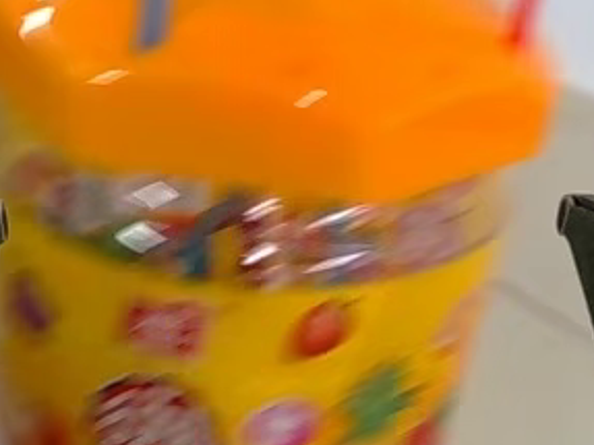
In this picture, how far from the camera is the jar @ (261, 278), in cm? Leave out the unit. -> 15.8
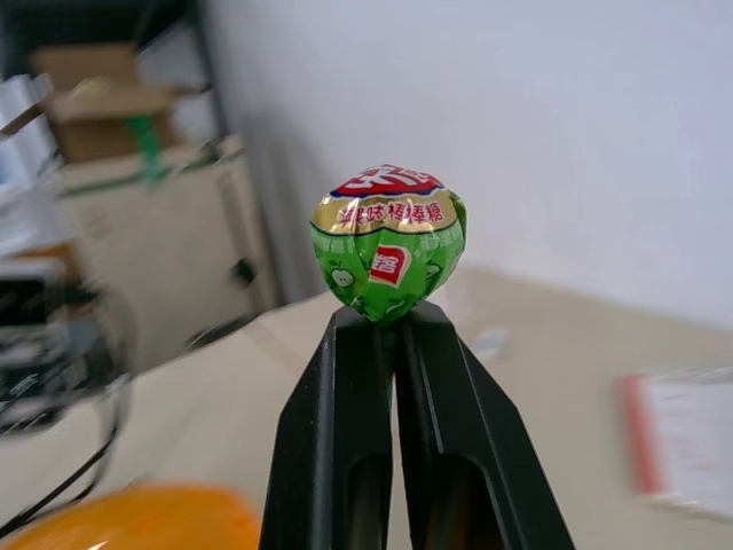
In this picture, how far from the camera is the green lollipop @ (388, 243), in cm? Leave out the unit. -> 7.3
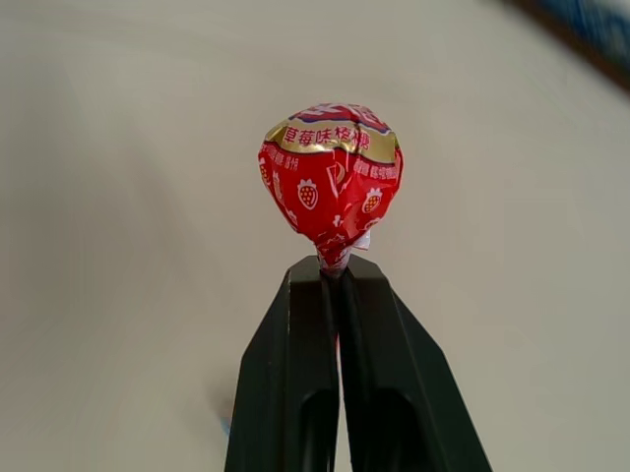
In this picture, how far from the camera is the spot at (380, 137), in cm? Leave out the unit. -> 8.1
